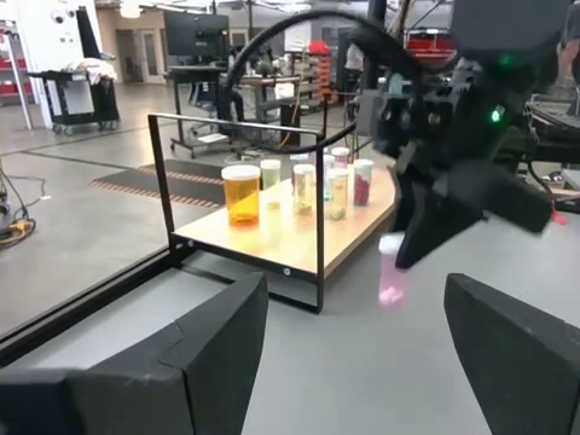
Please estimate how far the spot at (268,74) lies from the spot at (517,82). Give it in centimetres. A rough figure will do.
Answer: 352 cm
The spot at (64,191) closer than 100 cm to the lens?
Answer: no
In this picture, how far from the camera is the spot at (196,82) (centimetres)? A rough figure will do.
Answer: 343 cm
